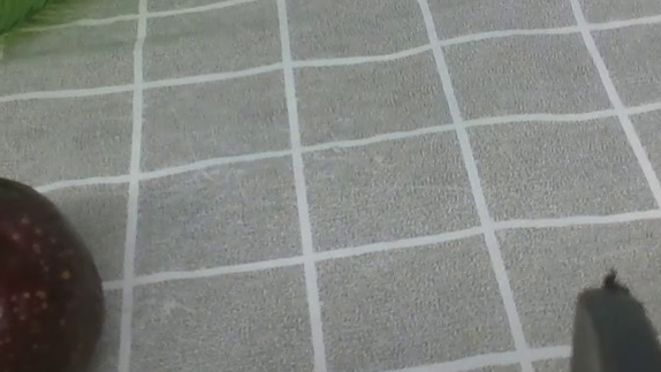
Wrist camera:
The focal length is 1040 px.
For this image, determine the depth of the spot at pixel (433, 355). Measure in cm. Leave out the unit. 26.1
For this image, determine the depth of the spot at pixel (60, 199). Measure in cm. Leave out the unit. 30.8
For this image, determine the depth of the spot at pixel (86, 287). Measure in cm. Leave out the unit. 24.8
